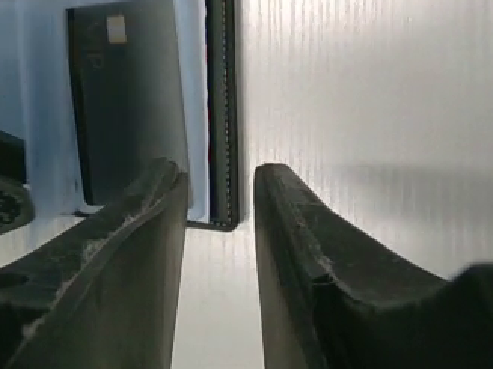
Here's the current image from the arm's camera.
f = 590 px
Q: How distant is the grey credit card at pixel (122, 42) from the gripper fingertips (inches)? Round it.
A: 5 inches.
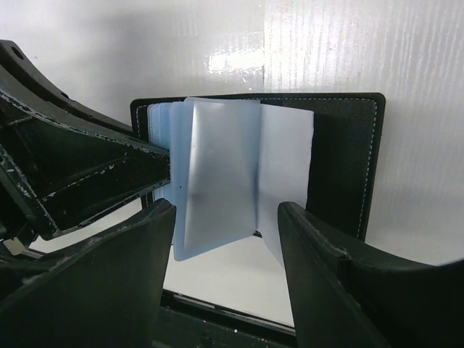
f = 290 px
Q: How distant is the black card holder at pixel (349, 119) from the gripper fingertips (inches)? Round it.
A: 3 inches.
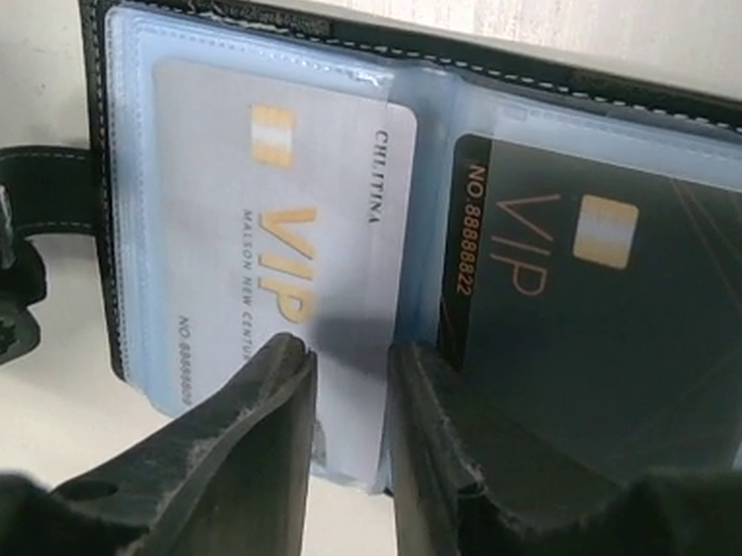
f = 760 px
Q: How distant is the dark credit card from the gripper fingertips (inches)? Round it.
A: 2 inches.
